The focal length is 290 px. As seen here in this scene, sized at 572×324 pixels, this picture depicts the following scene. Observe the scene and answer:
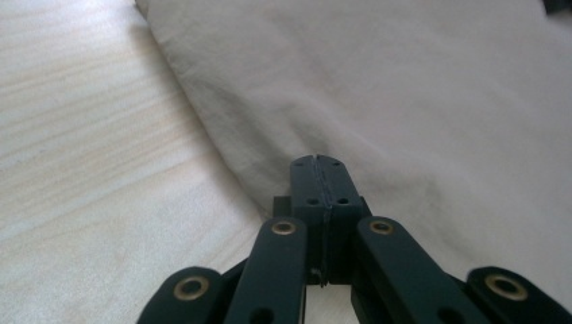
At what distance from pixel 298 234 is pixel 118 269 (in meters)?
0.072

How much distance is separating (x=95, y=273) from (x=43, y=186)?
1.47 inches

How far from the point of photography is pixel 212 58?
0.112 meters

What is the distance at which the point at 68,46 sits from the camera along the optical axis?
13.5 centimetres

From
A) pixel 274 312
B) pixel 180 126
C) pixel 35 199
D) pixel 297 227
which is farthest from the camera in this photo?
pixel 180 126

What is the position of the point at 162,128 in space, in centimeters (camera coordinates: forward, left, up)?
(13.1, 5.5, 1.5)

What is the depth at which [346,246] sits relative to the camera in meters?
0.077

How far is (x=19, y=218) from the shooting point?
0.099 metres

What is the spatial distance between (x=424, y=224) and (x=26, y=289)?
0.140 m

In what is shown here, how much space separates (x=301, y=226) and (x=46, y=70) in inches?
5.23

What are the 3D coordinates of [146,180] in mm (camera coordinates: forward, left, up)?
(118, 57, -7)

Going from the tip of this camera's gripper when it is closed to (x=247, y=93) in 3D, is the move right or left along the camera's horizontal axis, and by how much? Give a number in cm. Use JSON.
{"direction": "left", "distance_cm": 2.4}

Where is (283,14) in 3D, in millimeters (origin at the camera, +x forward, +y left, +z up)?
(138, 1, 70)

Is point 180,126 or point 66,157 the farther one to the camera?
point 180,126

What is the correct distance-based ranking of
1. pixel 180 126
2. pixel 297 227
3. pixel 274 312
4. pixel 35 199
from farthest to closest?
pixel 180 126, pixel 35 199, pixel 297 227, pixel 274 312

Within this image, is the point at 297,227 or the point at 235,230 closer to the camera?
the point at 297,227

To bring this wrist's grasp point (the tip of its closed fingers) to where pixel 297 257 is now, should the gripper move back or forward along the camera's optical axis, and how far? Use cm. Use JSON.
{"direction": "back", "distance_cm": 5.2}

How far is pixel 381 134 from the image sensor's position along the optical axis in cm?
13.6

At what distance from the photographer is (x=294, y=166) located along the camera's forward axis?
0.093 metres

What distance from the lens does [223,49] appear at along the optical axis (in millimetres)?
116

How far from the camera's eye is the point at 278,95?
0.367 feet

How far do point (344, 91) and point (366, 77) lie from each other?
0.073ft

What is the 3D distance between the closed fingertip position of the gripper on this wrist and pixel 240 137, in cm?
3.2

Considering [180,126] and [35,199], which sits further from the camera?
[180,126]

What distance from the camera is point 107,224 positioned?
10.6 cm

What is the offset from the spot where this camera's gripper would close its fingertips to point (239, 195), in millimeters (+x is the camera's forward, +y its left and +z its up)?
(12, 30, -7)
